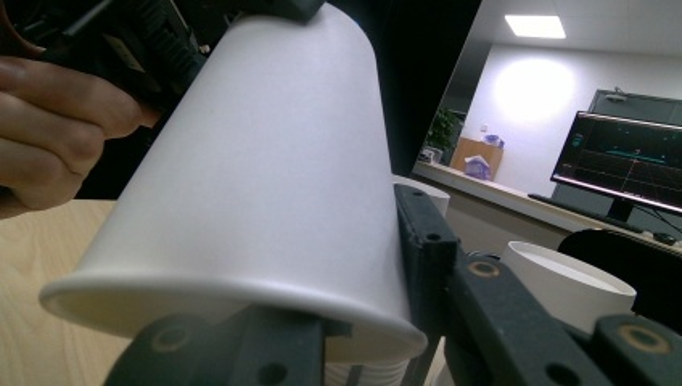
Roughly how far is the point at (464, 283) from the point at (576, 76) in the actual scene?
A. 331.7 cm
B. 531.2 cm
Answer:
A.
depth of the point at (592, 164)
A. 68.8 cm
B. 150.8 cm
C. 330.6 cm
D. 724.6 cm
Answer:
B.
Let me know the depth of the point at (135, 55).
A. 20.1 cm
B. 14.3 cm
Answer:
B.
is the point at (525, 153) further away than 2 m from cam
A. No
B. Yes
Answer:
B.
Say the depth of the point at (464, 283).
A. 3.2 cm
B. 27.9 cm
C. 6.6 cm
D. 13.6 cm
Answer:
C.
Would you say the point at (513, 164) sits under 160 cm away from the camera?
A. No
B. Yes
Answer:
A.
